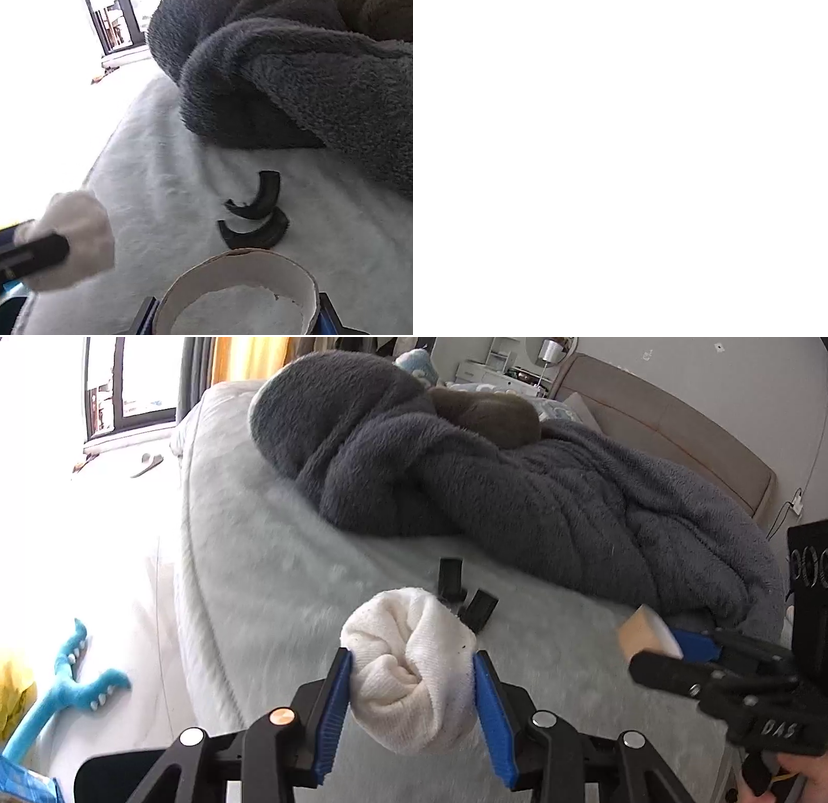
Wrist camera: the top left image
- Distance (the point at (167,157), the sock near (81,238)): 18.7 centimeters
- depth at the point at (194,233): 26.8 centimeters
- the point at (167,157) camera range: 36.4 centimeters
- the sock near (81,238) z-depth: 18.6 centimeters
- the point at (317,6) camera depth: 35.7 centimeters
